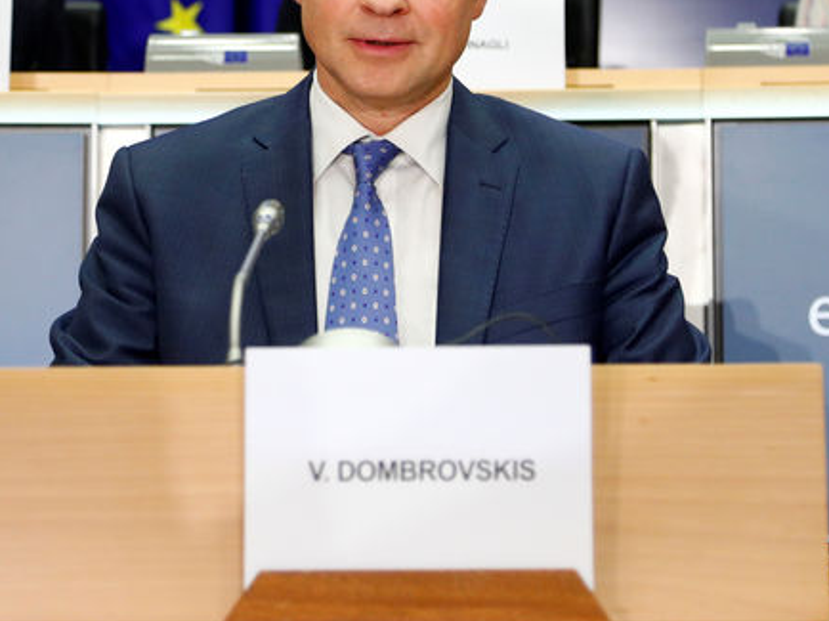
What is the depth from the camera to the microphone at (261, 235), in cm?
175.6
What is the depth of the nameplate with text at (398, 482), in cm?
151.1
